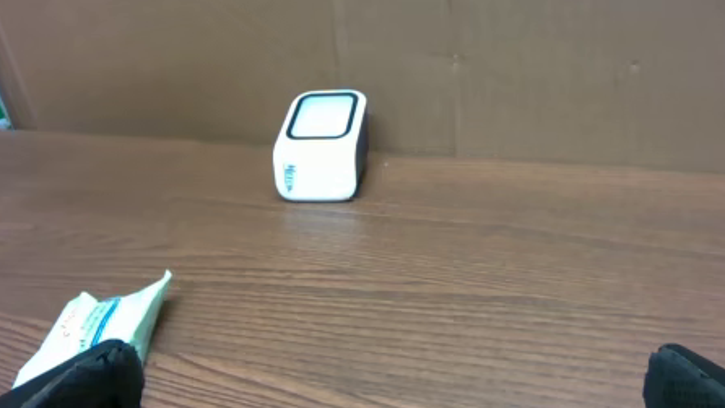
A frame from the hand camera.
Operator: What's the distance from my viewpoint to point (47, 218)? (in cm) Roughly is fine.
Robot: 61 cm
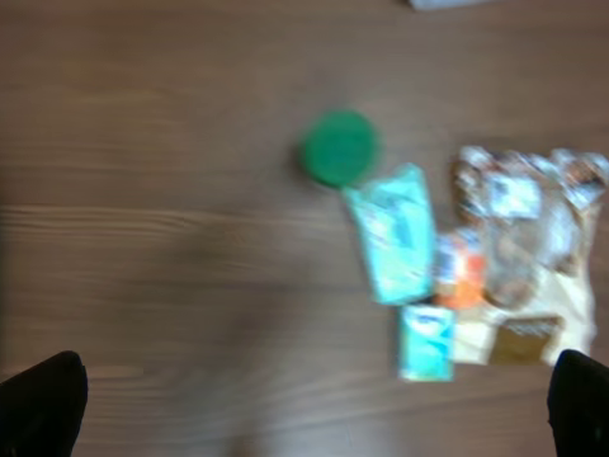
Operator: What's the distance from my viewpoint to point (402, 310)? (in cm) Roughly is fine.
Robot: 42 cm
